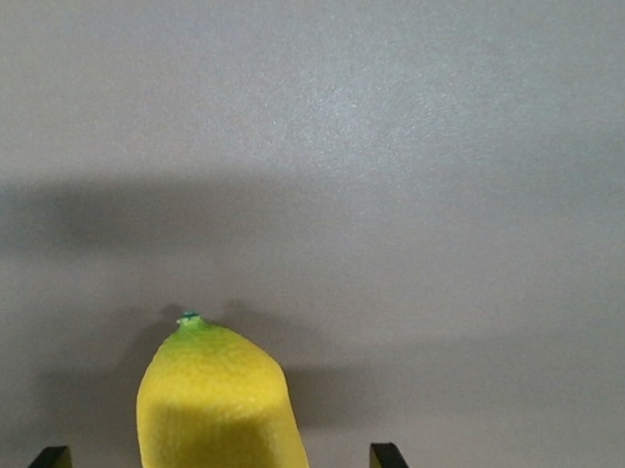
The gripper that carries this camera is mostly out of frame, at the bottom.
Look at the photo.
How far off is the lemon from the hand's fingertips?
roughly 0.4 cm

